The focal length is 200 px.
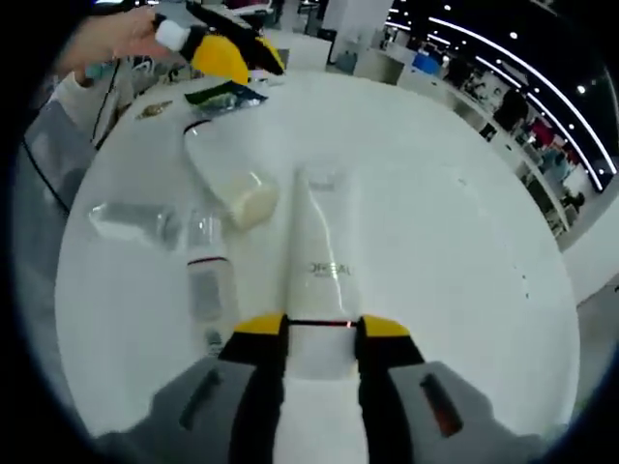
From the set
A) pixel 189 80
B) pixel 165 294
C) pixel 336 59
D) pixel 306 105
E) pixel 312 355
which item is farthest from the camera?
pixel 336 59

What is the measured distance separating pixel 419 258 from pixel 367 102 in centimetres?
35.4

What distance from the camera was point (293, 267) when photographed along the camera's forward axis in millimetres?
138

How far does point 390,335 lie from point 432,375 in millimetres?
33

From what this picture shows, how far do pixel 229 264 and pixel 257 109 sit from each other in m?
0.247

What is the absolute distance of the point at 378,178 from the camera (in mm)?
221

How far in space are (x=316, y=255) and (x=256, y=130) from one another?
18.5cm

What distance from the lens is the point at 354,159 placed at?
0.232 m

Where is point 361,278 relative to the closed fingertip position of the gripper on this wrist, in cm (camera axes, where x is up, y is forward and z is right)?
(1.6, 2.2, 2.0)

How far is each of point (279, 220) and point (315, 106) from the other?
0.243 meters

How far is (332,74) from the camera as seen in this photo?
46.5 centimetres

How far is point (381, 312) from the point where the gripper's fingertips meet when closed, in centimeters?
3.7

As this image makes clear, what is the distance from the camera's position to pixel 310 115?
0.910 feet

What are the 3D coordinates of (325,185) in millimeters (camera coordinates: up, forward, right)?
(39, 187, 5)

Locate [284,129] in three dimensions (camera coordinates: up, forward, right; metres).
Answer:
(0.129, 0.242, -0.046)

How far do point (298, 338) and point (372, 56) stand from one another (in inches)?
150.56

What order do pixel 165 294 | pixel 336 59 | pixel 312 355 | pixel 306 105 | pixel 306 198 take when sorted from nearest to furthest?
pixel 312 355 < pixel 165 294 < pixel 306 198 < pixel 306 105 < pixel 336 59

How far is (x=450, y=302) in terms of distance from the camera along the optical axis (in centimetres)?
15.2

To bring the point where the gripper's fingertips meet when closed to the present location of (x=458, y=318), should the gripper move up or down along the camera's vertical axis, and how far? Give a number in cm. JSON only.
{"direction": "down", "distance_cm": 3.1}

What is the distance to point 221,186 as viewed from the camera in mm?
132

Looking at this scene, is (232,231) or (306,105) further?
(306,105)

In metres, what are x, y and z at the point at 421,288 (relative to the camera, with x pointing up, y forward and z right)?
(-0.053, 0.154, 0.087)

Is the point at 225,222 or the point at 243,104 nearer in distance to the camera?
the point at 225,222

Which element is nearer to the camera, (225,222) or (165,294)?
(165,294)

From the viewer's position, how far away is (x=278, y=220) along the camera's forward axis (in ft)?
0.534

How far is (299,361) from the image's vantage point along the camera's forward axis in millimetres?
86

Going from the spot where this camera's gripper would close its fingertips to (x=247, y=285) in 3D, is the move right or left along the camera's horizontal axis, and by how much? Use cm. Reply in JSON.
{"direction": "left", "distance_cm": 6.1}
